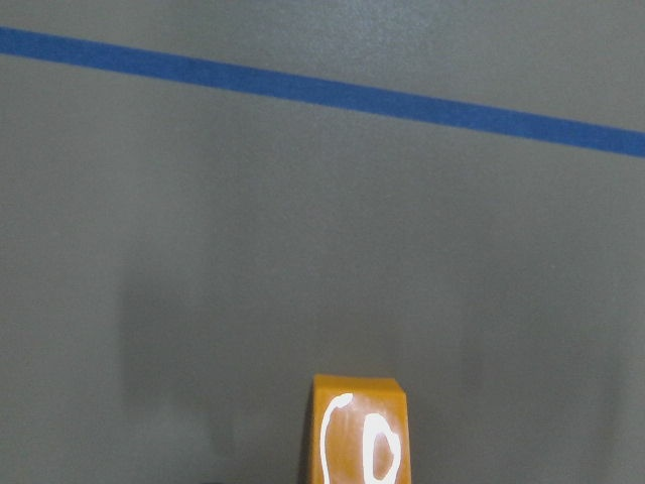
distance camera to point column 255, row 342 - 175 mm
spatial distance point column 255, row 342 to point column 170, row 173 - 71 mm
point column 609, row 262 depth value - 183 mm
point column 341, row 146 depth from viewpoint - 179 mm
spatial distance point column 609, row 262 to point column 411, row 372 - 89 mm
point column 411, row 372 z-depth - 177 mm
